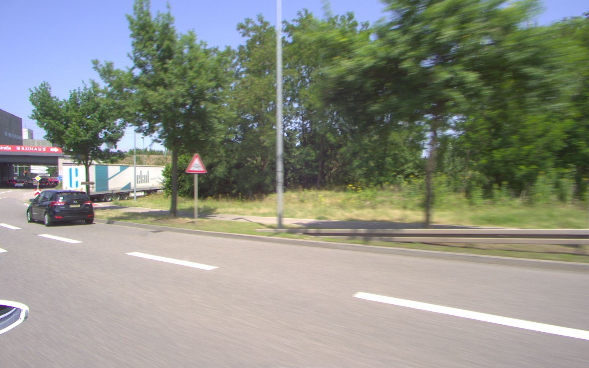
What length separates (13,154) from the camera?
5622 cm

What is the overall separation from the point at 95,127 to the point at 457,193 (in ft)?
71.0

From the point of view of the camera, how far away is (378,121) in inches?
396

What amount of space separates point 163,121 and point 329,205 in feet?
33.3

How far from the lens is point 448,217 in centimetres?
1235

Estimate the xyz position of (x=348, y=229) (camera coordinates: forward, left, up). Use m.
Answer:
(10.46, -1.88, -1.34)

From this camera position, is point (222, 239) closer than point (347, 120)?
No

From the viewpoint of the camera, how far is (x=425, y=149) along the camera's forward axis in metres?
19.1

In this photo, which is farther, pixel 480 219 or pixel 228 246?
pixel 480 219

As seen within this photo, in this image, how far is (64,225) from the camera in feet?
43.5

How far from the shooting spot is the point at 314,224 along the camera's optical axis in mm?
12106

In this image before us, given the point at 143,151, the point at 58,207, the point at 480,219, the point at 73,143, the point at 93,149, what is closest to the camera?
the point at 480,219

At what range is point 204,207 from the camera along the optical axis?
1903cm

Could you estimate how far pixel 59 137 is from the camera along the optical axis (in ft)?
60.9

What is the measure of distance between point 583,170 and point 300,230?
1438 centimetres

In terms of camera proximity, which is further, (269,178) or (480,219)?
(269,178)

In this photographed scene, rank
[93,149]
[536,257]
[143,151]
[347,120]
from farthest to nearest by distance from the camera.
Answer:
[143,151] → [93,149] → [347,120] → [536,257]

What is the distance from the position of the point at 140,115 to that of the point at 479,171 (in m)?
16.9

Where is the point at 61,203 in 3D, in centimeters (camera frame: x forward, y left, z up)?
(1279, 991, -57)

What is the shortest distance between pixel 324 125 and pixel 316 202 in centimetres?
1020

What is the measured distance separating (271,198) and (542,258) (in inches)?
715

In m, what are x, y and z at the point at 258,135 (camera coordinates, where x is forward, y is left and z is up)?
(21.41, 2.58, 3.70)

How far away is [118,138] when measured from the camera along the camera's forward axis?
20.3m
